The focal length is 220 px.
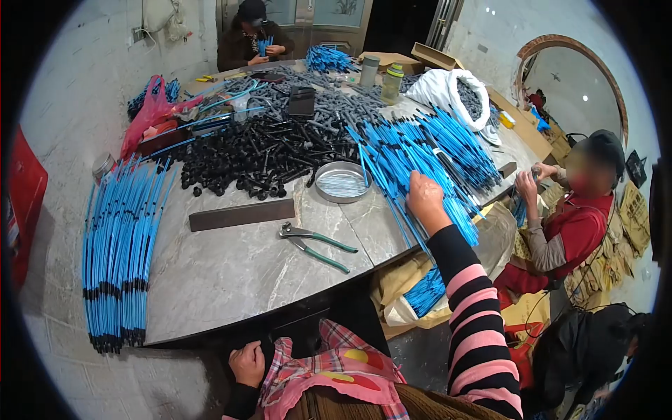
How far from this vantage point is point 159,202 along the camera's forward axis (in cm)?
40.7

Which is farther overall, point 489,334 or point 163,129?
point 163,129

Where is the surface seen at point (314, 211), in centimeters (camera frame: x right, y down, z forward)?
(-5.0, -0.2, 47.6)

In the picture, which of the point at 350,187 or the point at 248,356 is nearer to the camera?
the point at 248,356

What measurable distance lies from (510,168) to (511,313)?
46.43 inches

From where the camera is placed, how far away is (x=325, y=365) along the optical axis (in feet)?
1.331

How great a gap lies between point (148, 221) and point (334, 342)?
1.893 ft

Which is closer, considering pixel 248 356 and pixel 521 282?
pixel 248 356

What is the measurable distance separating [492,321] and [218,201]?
58.7 cm

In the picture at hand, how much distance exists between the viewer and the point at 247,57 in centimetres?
100.7

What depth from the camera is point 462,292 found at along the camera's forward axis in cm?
30.7

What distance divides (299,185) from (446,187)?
389 millimetres

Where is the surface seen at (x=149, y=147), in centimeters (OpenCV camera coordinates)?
(-65.0, -22.7, 50.3)

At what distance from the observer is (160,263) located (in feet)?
1.119

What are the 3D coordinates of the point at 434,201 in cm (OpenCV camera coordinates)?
(20.4, -2.3, 41.8)

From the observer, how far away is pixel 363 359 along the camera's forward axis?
430mm

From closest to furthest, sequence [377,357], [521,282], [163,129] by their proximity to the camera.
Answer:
[377,357] < [163,129] < [521,282]

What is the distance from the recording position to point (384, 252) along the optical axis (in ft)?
1.449

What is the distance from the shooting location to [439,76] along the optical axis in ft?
2.600

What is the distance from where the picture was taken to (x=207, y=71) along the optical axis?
4.249 feet

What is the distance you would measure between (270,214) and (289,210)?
40 mm

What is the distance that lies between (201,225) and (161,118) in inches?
20.59

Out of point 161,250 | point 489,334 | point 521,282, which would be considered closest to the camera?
point 489,334
